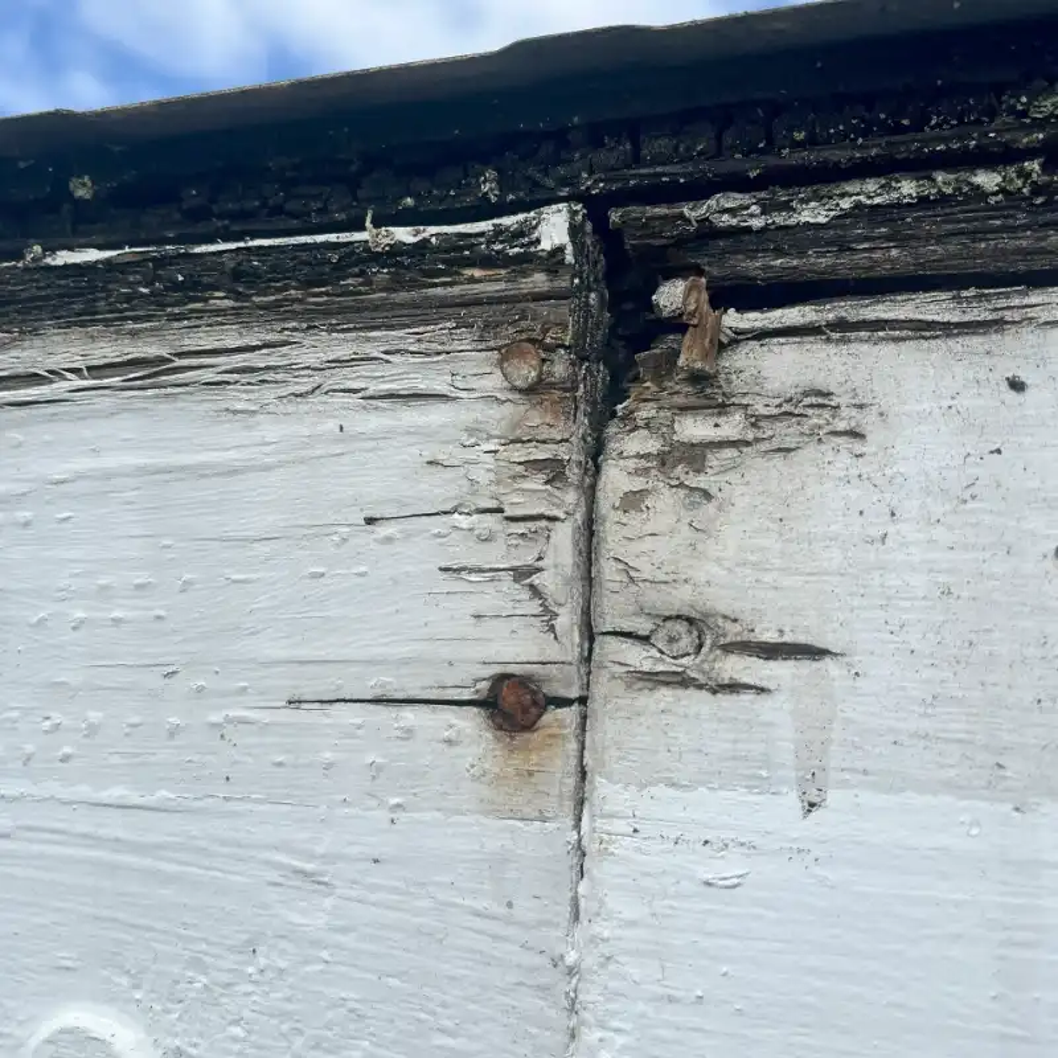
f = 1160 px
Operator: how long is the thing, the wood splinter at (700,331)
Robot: About 0.7 inches
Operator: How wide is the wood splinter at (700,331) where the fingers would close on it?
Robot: About 0.3 inches
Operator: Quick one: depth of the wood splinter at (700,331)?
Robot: About 8.7 inches
